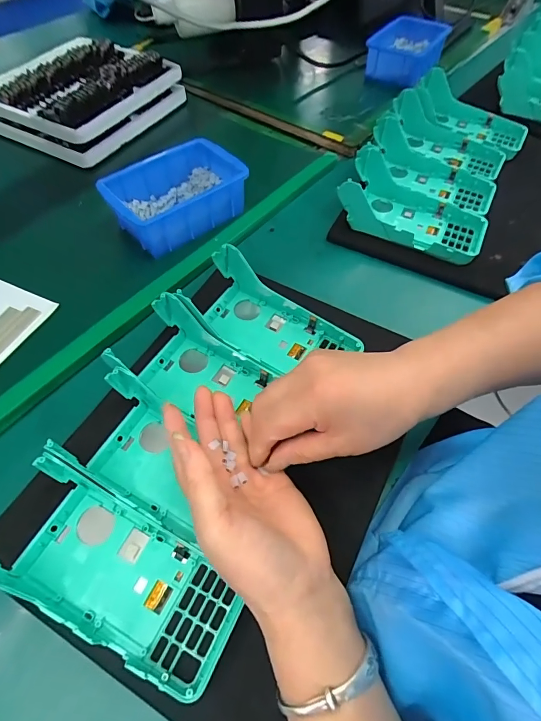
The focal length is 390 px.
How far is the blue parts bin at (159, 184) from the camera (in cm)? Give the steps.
Edge pixels: (119, 224), (242, 162)
Real size ~ 16.0 cm
Size in pixels = sqrt((242 - 119)**2 + (224 - 162)**2) = 138 px
Depth = focal length * real size / size in pixels = 390 * 16.0 / 138 = 45.2 cm
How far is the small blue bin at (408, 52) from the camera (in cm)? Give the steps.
Edge pixels: (366, 42), (445, 42)
Real size ~ 13.5 cm
Size in pixels = 445 - 366 = 79 px
Depth = focal length * real size / size in pixels = 390 * 13.5 / 79 = 66.6 cm
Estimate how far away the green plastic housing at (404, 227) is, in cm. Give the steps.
Edge pixels: (338, 196), (482, 245)
Real size ~ 17.6 cm
Size in pixels = sqrt((482 - 338)**2 + (245 - 196)**2) = 152 px
Depth = focal length * real size / size in pixels = 390 * 17.6 / 152 = 45.2 cm
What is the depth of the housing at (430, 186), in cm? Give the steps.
Edge pixels: (355, 163), (491, 203)
Real size ~ 17.8 cm
Size in pixels = sqrt((491 - 355)**2 + (203 - 163)**2) = 142 px
Depth = focal length * real size / size in pixels = 390 * 17.8 / 142 = 48.9 cm
